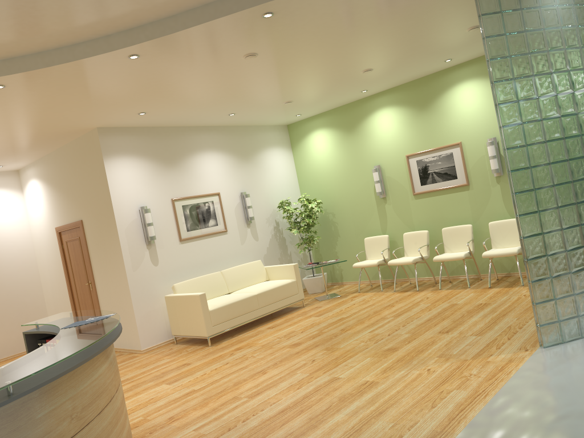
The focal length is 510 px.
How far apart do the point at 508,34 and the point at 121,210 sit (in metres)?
5.52

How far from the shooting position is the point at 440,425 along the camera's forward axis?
3457mm

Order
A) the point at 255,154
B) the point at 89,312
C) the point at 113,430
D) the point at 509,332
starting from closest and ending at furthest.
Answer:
the point at 113,430 → the point at 89,312 → the point at 509,332 → the point at 255,154

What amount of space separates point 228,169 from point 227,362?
3.98m

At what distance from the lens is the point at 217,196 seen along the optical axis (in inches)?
345

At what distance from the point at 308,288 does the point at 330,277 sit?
75cm

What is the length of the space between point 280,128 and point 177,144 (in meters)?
2.57

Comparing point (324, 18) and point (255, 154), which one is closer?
point (324, 18)

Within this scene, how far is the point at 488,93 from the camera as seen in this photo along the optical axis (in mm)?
7577

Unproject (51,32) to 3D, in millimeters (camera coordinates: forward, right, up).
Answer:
(4268, -2034, 1576)

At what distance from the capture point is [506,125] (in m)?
4.46

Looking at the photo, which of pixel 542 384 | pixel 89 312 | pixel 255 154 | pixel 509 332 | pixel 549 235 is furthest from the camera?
pixel 255 154

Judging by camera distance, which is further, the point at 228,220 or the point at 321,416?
the point at 228,220

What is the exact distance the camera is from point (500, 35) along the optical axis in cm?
446

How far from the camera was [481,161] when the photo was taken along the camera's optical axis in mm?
7791

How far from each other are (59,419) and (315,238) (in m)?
7.24

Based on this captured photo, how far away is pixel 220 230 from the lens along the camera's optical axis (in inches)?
343

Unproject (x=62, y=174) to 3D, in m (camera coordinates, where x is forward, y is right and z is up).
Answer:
(8.28, -3.76, 0.73)

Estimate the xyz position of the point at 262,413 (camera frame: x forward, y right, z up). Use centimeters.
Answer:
(426, -25, -164)

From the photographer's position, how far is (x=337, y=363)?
5.21 m

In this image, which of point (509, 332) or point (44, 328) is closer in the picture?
point (44, 328)

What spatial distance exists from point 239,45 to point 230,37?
0.29m

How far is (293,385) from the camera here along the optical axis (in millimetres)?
4806
